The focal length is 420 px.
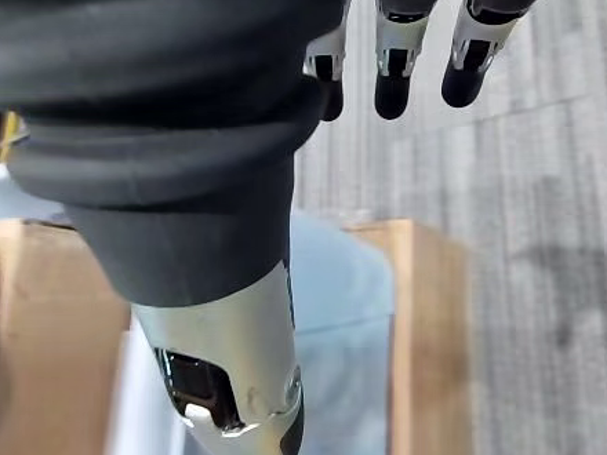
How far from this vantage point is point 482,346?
0.57m

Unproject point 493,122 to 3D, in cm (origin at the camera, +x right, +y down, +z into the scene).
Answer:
(28.9, -16.2, 61.3)

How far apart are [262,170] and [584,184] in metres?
0.60

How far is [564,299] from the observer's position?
1.711 feet

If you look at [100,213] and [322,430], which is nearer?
[100,213]

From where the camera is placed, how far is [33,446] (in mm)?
190

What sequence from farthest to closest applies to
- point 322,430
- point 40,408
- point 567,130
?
point 567,130 → point 322,430 → point 40,408

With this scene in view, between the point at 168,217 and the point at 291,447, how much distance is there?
0.09 m

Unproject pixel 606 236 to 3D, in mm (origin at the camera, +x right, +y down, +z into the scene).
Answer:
(381, 11, 504)

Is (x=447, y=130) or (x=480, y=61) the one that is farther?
(x=447, y=130)

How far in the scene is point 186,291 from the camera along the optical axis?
77mm

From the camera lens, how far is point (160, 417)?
205 millimetres

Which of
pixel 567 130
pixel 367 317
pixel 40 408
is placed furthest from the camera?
pixel 567 130

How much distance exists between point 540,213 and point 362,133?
0.34 metres

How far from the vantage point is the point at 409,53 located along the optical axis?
151mm

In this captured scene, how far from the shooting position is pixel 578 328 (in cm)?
50.9

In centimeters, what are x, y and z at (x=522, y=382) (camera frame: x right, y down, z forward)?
(28.5, 20.1, 53.7)

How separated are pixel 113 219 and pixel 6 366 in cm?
16.6

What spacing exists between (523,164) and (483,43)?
20.24 inches

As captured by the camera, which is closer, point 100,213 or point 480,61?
point 100,213

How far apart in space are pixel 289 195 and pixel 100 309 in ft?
0.57

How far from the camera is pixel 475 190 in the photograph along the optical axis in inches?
24.12

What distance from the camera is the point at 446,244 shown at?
0.62 meters
